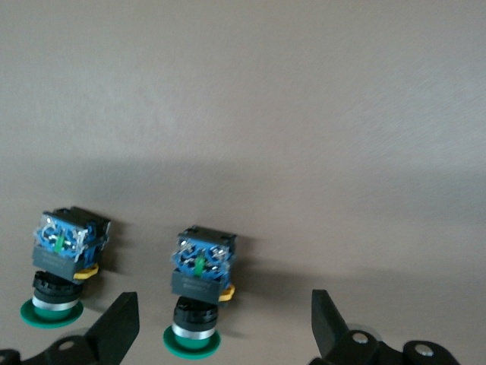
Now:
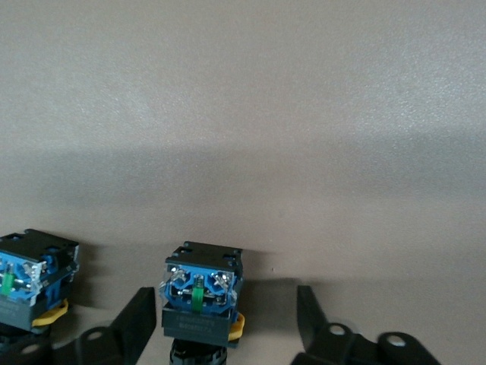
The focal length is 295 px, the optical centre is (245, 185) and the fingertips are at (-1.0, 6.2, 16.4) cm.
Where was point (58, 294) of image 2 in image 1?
[92, 258]
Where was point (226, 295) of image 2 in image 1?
[221, 265]
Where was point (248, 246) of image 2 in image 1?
[242, 233]
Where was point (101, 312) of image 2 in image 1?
[122, 277]
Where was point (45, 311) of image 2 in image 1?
[82, 268]
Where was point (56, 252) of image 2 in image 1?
[95, 224]
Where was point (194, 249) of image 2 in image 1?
[200, 231]
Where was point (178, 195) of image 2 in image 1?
[191, 189]
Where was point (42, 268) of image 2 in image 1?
[85, 234]
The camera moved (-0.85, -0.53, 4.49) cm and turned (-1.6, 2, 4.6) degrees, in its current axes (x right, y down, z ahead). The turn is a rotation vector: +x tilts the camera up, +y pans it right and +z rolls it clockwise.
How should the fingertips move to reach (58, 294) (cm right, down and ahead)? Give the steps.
Same point in image 1: (92, 258)
Lens distortion: small
Without the rotation = (92, 258) rotated by (1.6, -2, -4.6) degrees = (86, 263)
Shift in y = 263 - 294 = -31 px
Pixels from centre = 263 - 185 = 78 px
Depth = (focal length * move down - pixels from centre * move ahead) / shift = (295 * (-0.53) - 78 * 4.49) / (-31) = (-156.35 - 350.22) / (-31) = -506.57 / (-31) = 16.3 cm
Right of the camera = (x - centre x) * depth / focal length = (58 - 245) * 16.3 / 295 = -10.3 cm
Down from the camera = (y - centre y) * depth / focal length = (294 - 185) * 16.3 / 295 = 6.0 cm
Offset = (right, down, depth) - fingertips = (-10.3, 6.0, 16.3) - (-1.0, 6.2, 16.4) = (-9.3, -0.2, -0.1) cm
Between the fingers? no
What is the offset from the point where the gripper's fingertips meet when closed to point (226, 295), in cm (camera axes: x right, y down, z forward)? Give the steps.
Same point in image 1: (221, 265)
Lens distortion: small
Without the rotation = (221, 265) rotated by (1.6, -2, -4.6) degrees = (217, 259)
Shift in y = 259 - 295 = -36 px
Pixels from centre = 259 - 185 = 74 px
Depth = (focal length * move down - pixels from centre * move ahead) / shift = (295 * (-0.53) - 74 * 4.49) / (-36) = (-156.35 - 332.26) / (-36) = -488.61 / (-36) = 13.6 cm
Right of the camera = (x - centre x) * depth / focal length = (226 - 245) * 13.6 / 295 = -0.9 cm
Down from the camera = (y - centre y) * depth / focal length = (295 - 185) * 13.6 / 295 = 5.1 cm
Offset = (right, down, depth) - fingertips = (-0.9, 5.1, 13.6) - (-1.0, 6.2, 16.4) = (0.1, -1.1, -2.8) cm
Between the fingers? maybe
